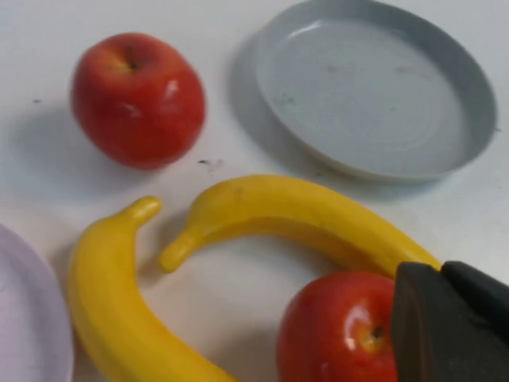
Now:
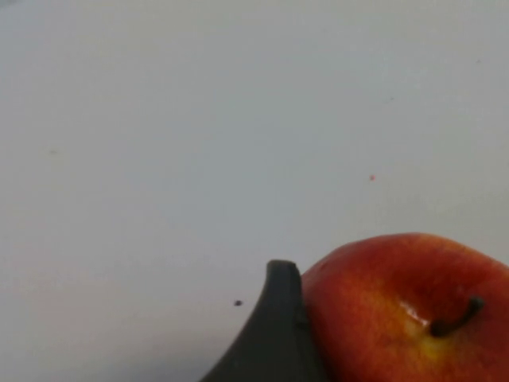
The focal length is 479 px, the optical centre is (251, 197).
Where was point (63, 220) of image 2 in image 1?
out of view
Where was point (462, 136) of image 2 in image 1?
[197, 17]
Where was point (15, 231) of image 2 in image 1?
out of view
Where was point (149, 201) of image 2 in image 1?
out of view
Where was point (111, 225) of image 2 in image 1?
out of view
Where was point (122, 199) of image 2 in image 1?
out of view
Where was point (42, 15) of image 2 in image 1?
out of view
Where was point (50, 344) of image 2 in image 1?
out of view
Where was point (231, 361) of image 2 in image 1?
on the gripper
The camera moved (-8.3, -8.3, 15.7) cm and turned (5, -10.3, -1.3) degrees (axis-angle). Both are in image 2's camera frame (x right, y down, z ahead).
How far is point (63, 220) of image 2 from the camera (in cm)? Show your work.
Match in image 1: out of view, so can't triangulate
Estimated depth ≈ 25.2 cm
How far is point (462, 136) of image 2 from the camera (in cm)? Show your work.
Match in image 1: (197, 17)
Lens distortion: small
Corrected for the turn = (197, 17) rotated by (-5, 10.3, 1.3) degrees = (287, 64)
Parallax in x = 287 - 462 = -175 px
Pixels from centre = 287 - 251 = 36 px
Depth = (focal length * move right - pixels from centre * move ahead) / parallax = (479 * (-8.3) - 36 * 15.7) / (-175) = (-3975.7 - 565.2) / (-175) = -4540.9 / (-175) = 25.9 cm
